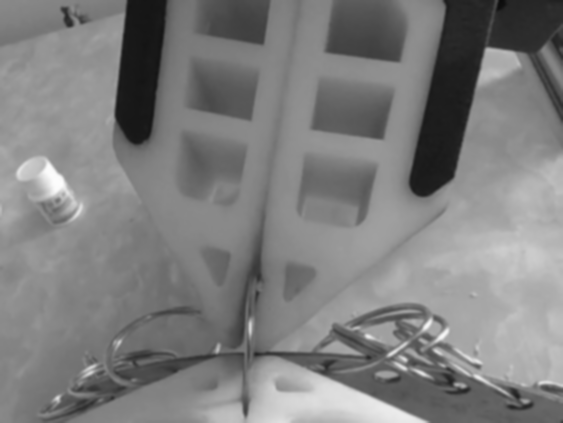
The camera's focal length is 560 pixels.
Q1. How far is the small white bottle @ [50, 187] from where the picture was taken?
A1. 39.3 centimetres

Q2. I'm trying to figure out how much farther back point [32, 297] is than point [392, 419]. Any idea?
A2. 30.5 centimetres

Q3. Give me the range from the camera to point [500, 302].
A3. 29.4 centimetres

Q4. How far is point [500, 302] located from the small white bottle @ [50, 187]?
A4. 30.0 centimetres

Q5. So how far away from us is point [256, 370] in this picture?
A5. 8.5 centimetres

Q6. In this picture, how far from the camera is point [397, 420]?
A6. 7.3 centimetres

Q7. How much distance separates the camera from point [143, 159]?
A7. 8.4 centimetres

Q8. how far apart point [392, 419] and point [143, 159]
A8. 5.0 centimetres

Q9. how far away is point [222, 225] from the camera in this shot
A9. 8.5 centimetres

